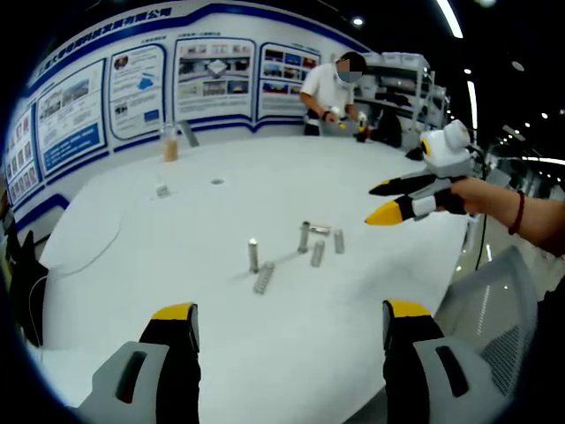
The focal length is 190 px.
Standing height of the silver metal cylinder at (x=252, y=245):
5.7 centimetres
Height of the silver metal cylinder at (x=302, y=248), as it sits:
5.5 centimetres
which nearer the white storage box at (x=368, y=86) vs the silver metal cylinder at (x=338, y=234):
the silver metal cylinder
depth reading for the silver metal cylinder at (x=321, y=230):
36.2 centimetres
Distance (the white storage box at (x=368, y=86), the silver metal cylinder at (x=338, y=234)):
278.2 centimetres
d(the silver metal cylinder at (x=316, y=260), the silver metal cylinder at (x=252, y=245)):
11.5 centimetres
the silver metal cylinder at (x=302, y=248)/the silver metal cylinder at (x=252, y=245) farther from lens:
the silver metal cylinder at (x=302, y=248)
